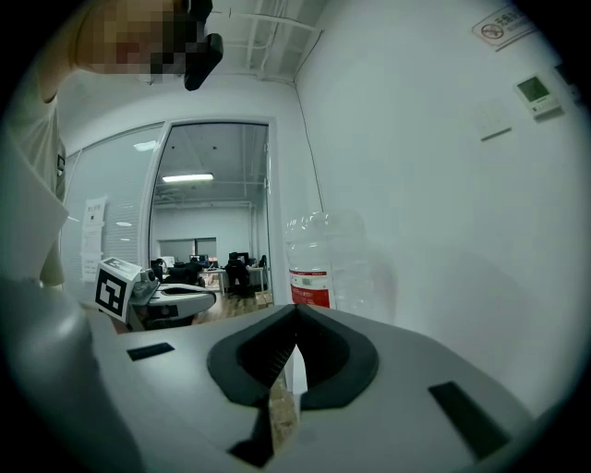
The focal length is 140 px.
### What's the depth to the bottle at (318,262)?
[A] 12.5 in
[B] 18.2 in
A

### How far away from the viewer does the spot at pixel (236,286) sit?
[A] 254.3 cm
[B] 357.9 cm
B

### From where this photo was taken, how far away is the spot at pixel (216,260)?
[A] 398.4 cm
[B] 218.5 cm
A

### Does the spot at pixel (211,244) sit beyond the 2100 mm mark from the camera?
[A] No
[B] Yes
B

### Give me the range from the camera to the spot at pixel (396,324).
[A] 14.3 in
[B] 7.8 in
A

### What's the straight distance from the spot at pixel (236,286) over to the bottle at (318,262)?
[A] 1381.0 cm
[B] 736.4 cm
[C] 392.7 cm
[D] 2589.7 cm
C

